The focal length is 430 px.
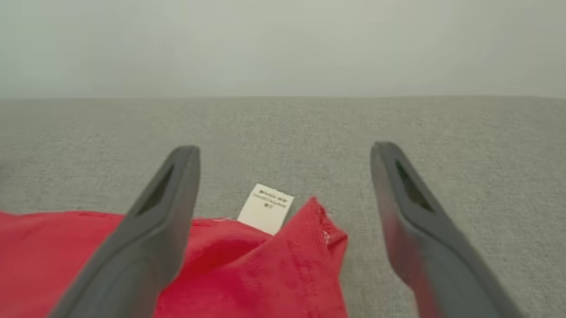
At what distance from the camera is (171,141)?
35.5 cm

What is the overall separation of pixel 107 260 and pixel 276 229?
0.187m

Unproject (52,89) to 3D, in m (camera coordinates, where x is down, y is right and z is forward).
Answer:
(-0.100, -0.331, 0.631)

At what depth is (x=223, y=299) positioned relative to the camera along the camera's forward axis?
0.233 m

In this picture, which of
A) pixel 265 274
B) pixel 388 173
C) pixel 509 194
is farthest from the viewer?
pixel 509 194

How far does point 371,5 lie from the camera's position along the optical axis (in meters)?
0.532

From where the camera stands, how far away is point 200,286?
0.239 metres

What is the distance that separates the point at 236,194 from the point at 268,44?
328mm

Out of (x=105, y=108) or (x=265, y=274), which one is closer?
(x=265, y=274)

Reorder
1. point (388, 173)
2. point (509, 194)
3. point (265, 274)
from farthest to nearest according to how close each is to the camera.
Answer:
point (509, 194) → point (265, 274) → point (388, 173)

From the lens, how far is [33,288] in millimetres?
235

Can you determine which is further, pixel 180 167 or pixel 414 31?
pixel 414 31

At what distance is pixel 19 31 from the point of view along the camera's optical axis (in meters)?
0.584

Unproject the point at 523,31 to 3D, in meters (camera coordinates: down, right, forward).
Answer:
(-0.165, 0.310, 0.534)

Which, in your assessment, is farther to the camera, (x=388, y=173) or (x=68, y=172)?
(x=68, y=172)

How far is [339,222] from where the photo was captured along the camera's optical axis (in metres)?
0.270

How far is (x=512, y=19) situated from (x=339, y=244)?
43.8 centimetres

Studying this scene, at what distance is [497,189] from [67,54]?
22.11 inches

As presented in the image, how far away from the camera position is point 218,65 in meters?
0.591

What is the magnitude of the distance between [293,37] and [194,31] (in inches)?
5.13

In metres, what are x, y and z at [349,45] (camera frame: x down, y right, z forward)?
(-0.150, 0.088, 0.563)

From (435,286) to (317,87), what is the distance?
1.769ft

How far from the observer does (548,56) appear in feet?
1.799
